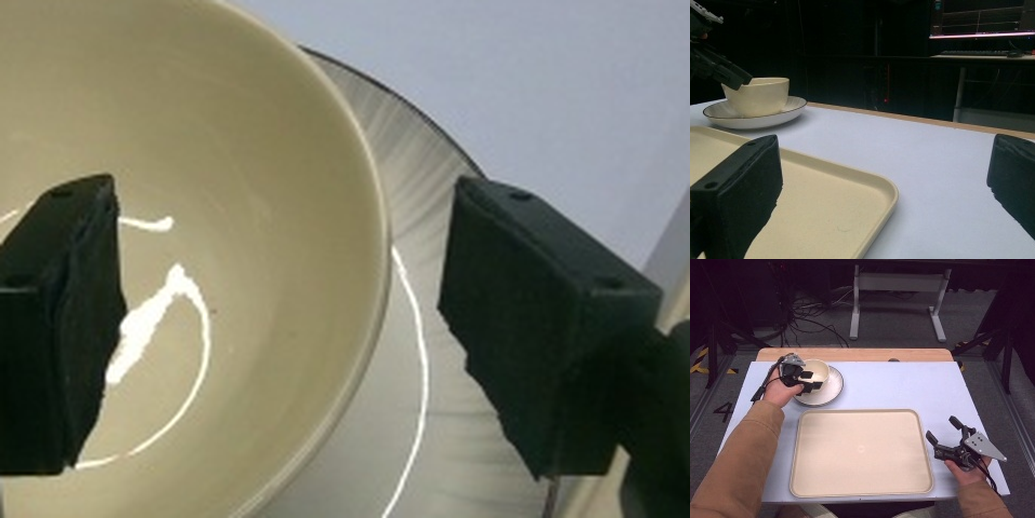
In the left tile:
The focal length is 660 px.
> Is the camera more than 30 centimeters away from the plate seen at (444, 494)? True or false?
False
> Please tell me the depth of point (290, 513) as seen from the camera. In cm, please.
Approximately 15.2 centimeters.
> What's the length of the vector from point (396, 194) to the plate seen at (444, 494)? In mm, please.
Approximately 80 millimeters.
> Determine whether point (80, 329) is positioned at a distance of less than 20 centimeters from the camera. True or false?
True
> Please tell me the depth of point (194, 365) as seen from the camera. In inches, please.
It's 6.5 inches away.
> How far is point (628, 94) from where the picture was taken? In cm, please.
The camera is 25.0 centimeters from point (628, 94).
